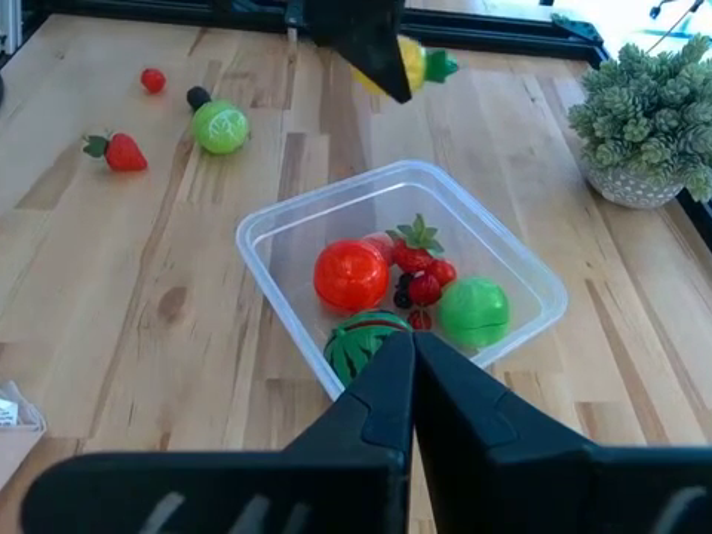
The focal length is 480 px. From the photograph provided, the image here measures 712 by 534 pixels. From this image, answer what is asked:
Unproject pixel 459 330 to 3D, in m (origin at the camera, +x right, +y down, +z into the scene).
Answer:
(0.074, 0.045, 0.343)

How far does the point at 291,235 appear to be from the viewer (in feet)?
1.374

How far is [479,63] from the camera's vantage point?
70.8cm

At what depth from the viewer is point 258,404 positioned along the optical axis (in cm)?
32.7

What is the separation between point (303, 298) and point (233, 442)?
0.394 feet

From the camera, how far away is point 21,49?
60.8cm

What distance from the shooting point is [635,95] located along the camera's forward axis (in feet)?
1.371

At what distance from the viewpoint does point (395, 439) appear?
0.060 m

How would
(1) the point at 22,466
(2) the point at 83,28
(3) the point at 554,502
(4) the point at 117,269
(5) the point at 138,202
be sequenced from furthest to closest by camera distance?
1. (2) the point at 83,28
2. (5) the point at 138,202
3. (4) the point at 117,269
4. (1) the point at 22,466
5. (3) the point at 554,502

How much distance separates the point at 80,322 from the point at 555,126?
22.40 inches

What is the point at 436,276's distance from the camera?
36.9cm

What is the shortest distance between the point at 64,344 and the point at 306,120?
1.143 ft

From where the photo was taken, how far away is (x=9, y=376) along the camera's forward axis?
0.323 meters

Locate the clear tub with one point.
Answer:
[399, 282]

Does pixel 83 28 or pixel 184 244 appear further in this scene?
pixel 83 28

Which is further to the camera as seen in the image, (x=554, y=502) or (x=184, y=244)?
(x=184, y=244)

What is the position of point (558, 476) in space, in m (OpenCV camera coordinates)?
(0.017, 0.018, 0.039)

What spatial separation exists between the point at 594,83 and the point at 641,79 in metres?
0.054
